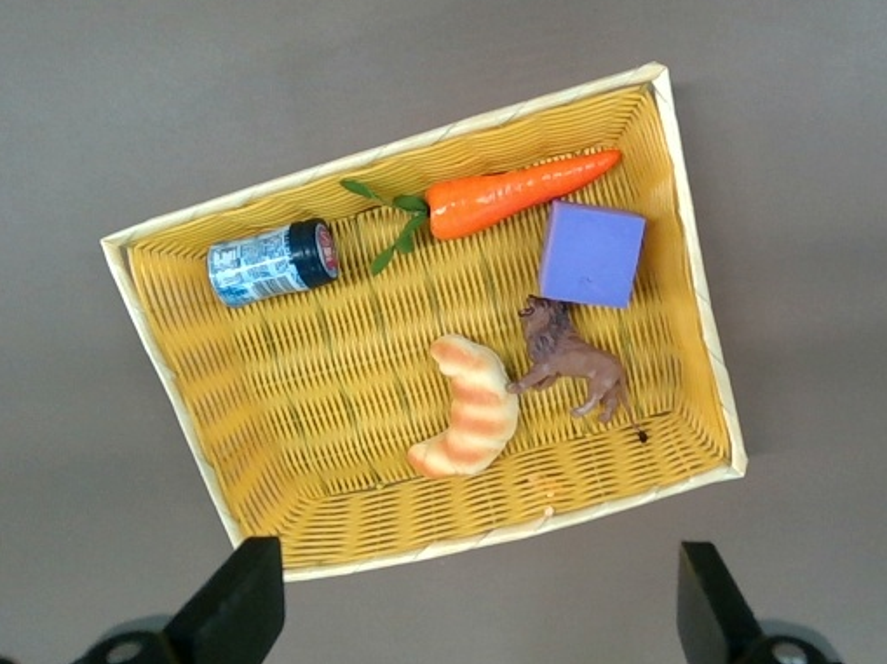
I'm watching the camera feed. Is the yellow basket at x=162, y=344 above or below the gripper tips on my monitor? The yellow basket at x=162, y=344 appears above the gripper tips in the 2D image.
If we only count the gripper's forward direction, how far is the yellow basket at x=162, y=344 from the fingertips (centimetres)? The forward distance from the fingertips along the tool axis to the yellow basket at x=162, y=344 is 31.1 centimetres.
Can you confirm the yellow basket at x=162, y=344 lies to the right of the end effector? nope
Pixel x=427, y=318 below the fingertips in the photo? Nope.
